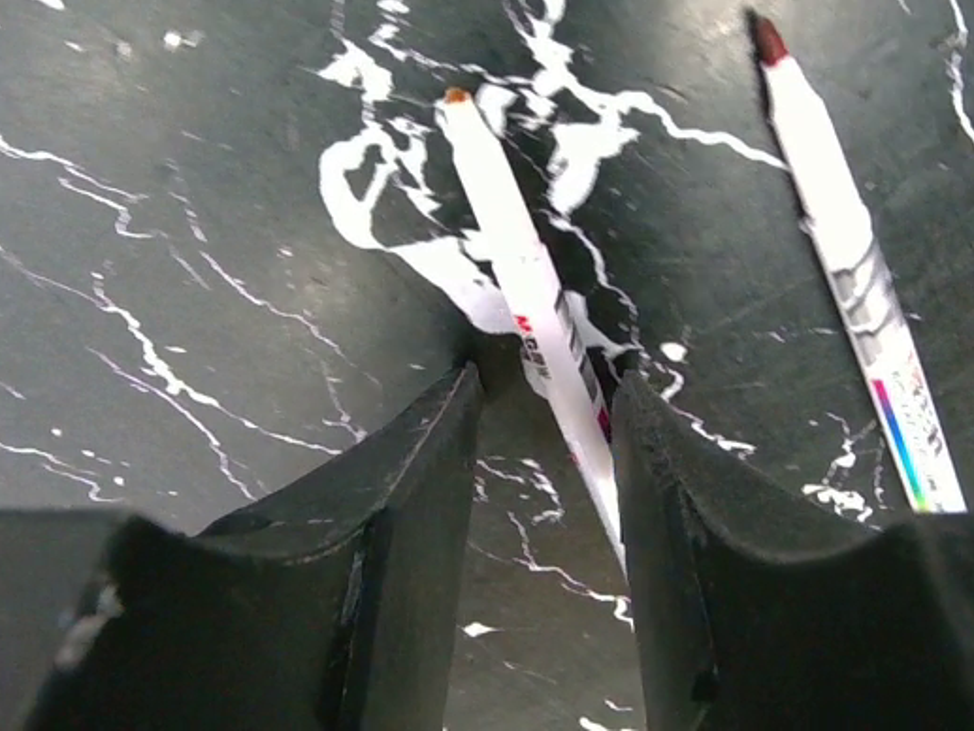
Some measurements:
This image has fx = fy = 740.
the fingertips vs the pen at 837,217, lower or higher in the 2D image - Lower
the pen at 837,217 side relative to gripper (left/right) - Right
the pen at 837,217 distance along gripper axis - 0.3 inches
